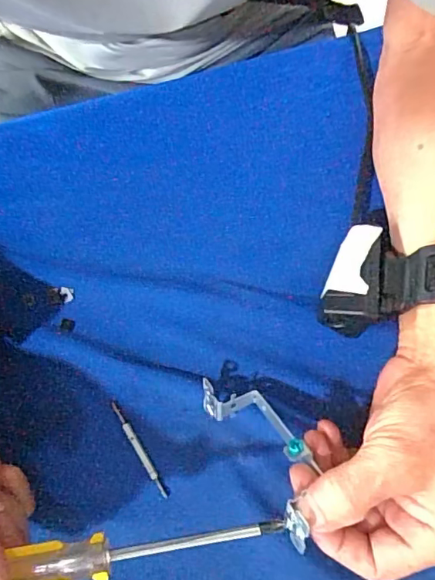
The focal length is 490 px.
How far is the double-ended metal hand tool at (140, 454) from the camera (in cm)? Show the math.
Edges: (111, 401), (167, 498)
True size across the line of sight ≈ 7.5 cm
Apparent size = √((167 - 111)² + (498 - 401)²) = 112 px
Depth = focal length × true size / apparent size = 490 × 7.5 / 112 = 32.8 cm
